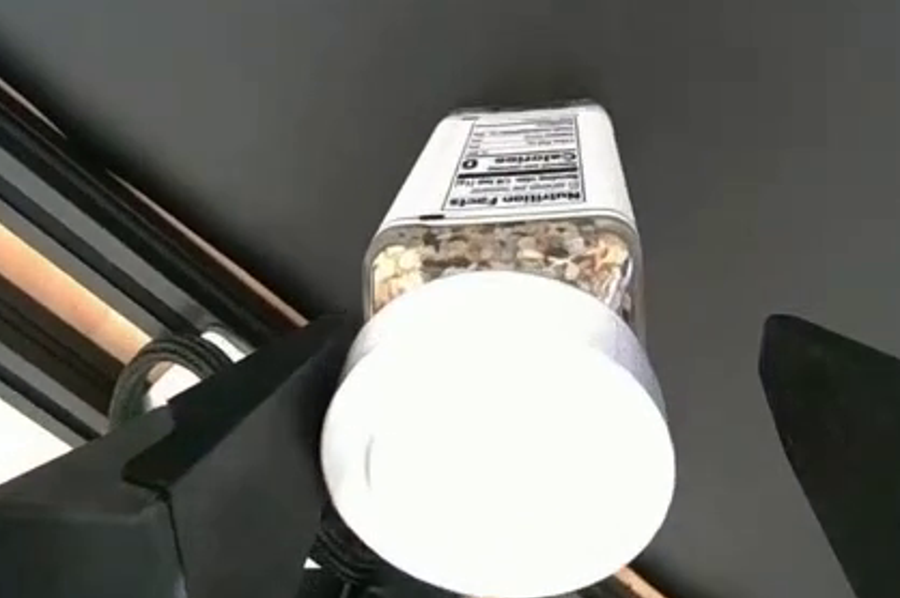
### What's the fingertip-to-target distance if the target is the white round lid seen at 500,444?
28 mm

